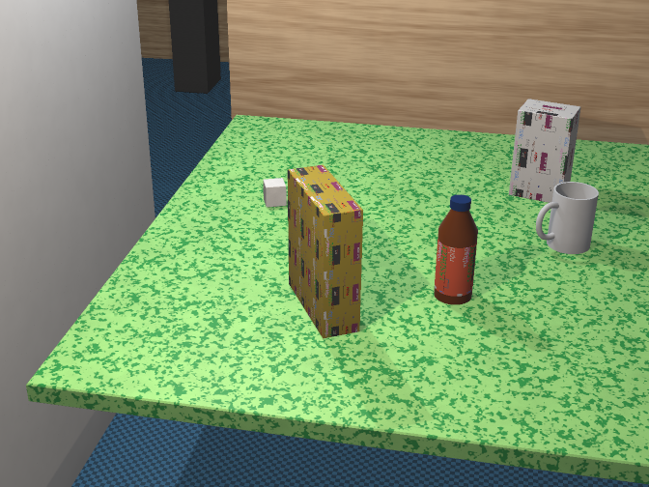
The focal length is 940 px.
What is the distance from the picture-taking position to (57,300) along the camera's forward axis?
5.930ft

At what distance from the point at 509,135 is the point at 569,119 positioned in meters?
0.375

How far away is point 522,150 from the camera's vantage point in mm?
1703

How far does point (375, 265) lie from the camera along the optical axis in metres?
1.515

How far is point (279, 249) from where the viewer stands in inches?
61.35

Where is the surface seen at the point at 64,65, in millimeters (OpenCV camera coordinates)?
(-482, -330, 1741)

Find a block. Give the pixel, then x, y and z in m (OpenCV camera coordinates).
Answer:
(274, 192), at (-0.089, -0.091, 1.688)

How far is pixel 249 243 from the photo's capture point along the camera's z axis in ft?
5.178

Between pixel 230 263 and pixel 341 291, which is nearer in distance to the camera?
pixel 341 291

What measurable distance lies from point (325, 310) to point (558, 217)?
1.516ft

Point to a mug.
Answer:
(570, 217)

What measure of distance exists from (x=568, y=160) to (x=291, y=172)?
589 mm

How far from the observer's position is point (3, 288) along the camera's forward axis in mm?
1595

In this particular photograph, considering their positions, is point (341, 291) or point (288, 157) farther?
point (288, 157)

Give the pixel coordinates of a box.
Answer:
(543, 149)

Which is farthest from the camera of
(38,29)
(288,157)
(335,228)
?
(288,157)

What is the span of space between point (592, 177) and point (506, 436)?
0.825m

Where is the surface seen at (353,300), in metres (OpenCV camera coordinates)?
(0.041, 0.079, 1.315)

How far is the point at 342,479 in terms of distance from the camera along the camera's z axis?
1986 mm

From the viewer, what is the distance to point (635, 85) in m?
1.923
